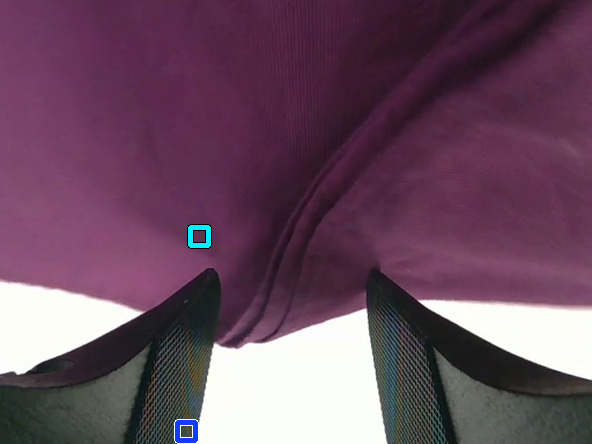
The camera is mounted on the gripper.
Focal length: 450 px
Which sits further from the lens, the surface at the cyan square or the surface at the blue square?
The surface at the cyan square.
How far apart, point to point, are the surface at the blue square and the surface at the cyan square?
6.0 cm.
